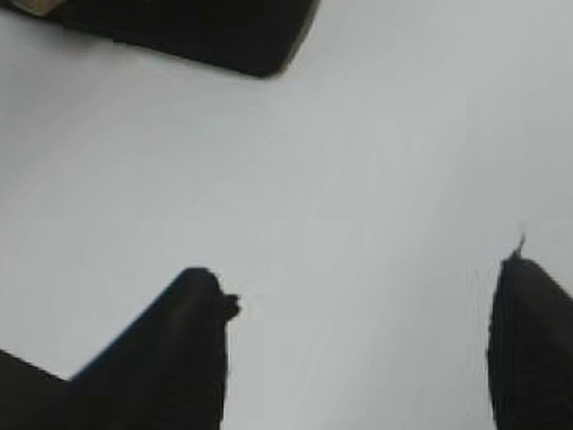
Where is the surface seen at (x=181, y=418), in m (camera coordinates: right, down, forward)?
(-0.013, 0.025, 0.099)

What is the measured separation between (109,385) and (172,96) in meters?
0.386

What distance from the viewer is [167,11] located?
443mm

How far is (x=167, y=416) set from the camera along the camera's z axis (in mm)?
92

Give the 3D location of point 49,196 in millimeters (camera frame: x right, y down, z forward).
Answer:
(-129, -11, 443)

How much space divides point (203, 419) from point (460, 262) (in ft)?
1.031

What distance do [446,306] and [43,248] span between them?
0.216 m

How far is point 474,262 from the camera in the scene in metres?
0.406

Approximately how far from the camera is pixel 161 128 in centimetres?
45.2

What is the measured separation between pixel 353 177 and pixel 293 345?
98mm

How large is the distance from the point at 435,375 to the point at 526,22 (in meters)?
0.223

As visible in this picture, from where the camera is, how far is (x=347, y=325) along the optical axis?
400mm

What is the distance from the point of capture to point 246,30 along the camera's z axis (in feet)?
1.439

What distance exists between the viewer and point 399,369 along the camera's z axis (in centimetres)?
39.0

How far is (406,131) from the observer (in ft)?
1.436

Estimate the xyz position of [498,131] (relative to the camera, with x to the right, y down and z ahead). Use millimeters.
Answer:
(121, -48, 432)

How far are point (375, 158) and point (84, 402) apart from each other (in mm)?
360

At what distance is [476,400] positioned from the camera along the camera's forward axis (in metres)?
0.380
